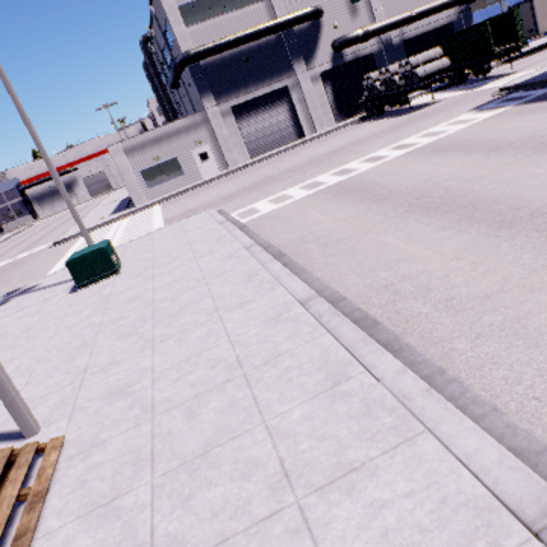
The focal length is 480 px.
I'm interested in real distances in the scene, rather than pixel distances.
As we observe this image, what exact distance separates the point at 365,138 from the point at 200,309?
20.4 m

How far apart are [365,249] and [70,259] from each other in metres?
9.82

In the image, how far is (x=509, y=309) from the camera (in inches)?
229

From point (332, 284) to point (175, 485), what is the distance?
4825mm

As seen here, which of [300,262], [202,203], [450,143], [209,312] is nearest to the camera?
[209,312]

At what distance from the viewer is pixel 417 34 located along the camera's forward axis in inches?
1600

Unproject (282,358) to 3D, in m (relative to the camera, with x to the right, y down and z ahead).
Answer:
(0.14, 1.09, 6.33)

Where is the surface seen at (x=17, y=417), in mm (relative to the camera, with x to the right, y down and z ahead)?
(-3528, 1981, 6946)

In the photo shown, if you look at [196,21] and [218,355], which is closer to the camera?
[218,355]

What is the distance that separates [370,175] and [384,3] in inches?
1189

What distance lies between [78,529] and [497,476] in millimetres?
3838

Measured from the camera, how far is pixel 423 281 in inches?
293

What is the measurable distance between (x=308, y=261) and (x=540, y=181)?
5028 mm

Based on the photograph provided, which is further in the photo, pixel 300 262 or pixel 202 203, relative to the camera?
pixel 202 203

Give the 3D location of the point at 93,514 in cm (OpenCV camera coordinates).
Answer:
(-175, 235, 490)

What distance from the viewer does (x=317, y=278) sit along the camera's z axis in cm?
914

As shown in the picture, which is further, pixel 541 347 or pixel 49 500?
pixel 49 500

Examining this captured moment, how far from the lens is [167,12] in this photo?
3579 centimetres

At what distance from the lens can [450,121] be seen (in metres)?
21.0

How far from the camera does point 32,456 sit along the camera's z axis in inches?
241

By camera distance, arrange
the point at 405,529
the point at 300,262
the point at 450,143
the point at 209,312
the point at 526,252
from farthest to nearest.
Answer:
1. the point at 450,143
2. the point at 300,262
3. the point at 209,312
4. the point at 526,252
5. the point at 405,529

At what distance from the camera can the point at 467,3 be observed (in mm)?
39882

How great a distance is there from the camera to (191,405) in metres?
6.13
